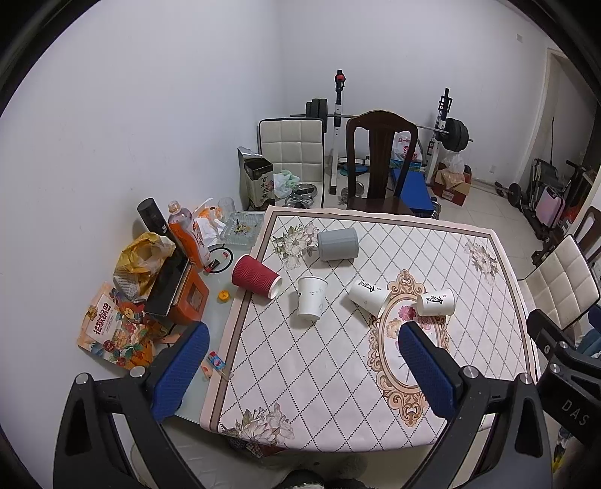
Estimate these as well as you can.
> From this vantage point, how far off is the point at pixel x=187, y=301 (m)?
Estimated at 0.495 m.
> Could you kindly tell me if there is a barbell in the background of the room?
Yes, there is a barbell on a rack in the background.
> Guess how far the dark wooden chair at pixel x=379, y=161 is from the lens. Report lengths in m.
1.218 m, roughly.
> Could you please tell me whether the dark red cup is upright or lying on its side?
Lying on its side.
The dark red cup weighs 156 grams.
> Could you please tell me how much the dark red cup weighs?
The dark red cup weighs 156 grams.
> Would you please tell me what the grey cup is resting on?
The grey cup is resting on the patterned tablecloth that covers the table.
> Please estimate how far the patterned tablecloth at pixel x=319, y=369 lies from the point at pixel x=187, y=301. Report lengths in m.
Estimated: 0.344 m.
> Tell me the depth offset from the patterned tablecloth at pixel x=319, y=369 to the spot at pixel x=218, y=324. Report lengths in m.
Depth difference is 0.084 m.
